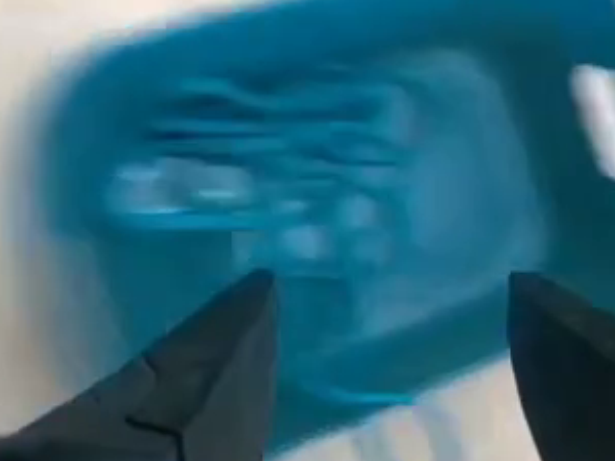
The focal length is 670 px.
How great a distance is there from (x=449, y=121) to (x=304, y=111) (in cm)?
4.8

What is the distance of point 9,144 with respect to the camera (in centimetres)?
18.9

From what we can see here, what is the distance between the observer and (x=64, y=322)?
19.1cm

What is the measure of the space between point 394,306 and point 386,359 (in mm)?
17

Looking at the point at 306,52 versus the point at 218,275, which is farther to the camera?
the point at 218,275

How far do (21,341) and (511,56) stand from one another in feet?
0.544

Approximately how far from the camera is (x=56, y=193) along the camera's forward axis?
0.139 metres

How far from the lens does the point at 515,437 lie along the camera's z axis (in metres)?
0.217

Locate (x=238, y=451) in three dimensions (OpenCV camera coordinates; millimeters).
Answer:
(-8, 27, 85)

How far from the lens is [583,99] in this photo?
0.190 m

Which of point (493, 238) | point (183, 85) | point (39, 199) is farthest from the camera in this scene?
point (493, 238)

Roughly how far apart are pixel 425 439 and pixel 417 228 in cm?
6.6

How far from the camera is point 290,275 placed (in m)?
0.199

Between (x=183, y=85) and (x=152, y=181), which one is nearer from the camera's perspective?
(x=183, y=85)

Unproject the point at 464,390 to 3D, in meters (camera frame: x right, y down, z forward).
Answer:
(0.050, 0.051, 0.214)

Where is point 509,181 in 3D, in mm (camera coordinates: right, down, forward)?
(66, -16, 212)

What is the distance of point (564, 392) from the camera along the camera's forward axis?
8.6 cm

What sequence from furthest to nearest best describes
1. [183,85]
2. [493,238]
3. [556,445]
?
[493,238], [183,85], [556,445]

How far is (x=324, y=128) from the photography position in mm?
200

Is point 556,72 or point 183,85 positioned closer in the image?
point 183,85

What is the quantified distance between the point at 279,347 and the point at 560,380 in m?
0.119

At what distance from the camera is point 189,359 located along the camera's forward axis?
2.97 inches

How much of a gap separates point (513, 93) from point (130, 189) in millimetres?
123
